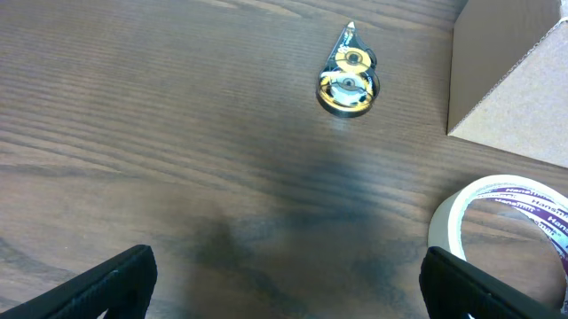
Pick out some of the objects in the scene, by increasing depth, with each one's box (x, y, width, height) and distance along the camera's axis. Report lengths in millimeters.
- cardboard box: [448, 0, 120, 167]; 155 mm
- white tape roll: [428, 175, 140, 108]; 173 mm

